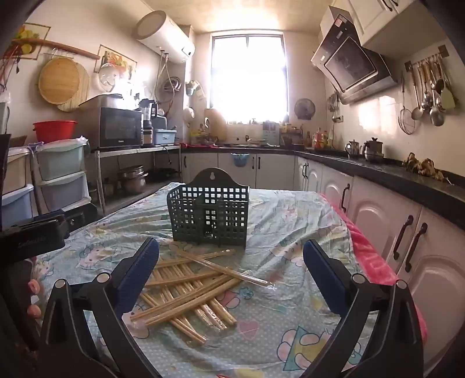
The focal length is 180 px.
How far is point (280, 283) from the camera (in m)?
0.262
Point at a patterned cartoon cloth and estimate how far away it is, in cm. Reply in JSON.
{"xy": [286, 322], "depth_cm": 18.2}
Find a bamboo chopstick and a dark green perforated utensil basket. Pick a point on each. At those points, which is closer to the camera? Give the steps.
Bamboo chopstick: at (167, 315), depth ≈ 18.1 cm
Dark green perforated utensil basket: at (209, 209), depth ≈ 36.8 cm
Depths: 18.1 < 36.8
Answer: bamboo chopstick
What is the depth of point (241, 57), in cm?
214.0
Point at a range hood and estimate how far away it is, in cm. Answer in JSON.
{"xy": [359, 72], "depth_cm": 87.4}
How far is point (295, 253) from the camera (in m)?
0.342
